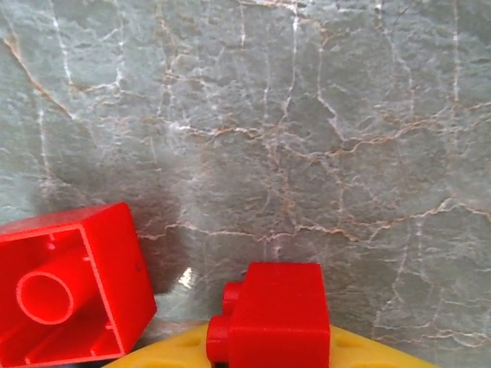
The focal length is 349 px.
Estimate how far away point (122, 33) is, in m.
0.08
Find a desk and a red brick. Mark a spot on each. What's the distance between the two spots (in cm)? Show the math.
Desk: pixel (340, 133), depth ≈ 8.5 cm
Red brick: pixel (273, 343), depth ≈ 6.2 cm
Difference across the image ≈ 4.6 cm
Depth difference = 8.5 - 6.2 = 2.3 cm
Total distance = √(difference across the image² + depth difference²) = √(4.6² + 2.3²) = 5.1 cm
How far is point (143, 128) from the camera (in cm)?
8.7
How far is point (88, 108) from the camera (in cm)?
8.7
